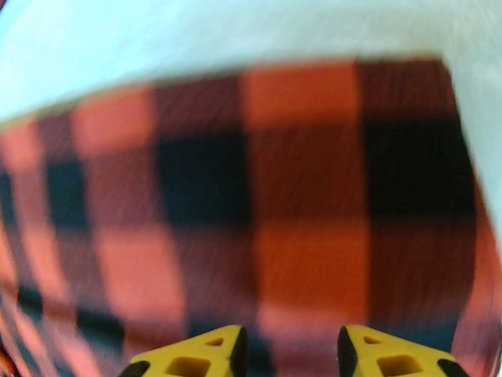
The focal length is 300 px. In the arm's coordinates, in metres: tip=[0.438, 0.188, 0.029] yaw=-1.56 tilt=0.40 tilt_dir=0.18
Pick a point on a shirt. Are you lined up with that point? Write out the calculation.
Shirt: at (286, 202)
Where the gripper would land: (290, 298)
Error right in the image ~ -0.002 m
Error up in the image ~ 0.038 m
Image right, in the arm's axes = (cos(yaw), sin(yaw)) = (cos(-1.56), sin(-1.56)) = (0.011, -1.000)
Image up, in the arm's axes = (-sin(yaw), cos(yaw)) = (1.000, 0.011)
Move = error right * image right + error up * image up = -0.002 * (0.011, -1.000) + 0.038 * (1.000, 0.011) = (0.038, 0.002) m
New position = tip + move = (0.438, 0.188) + (0.038, 0.002) = (0.476, 0.190) m
Length of the move = sqrt(0.038**2 + 0.002**2) = 0.038 m
Lined up (within 0.02 m)? 0.038 >= 0.02, so no
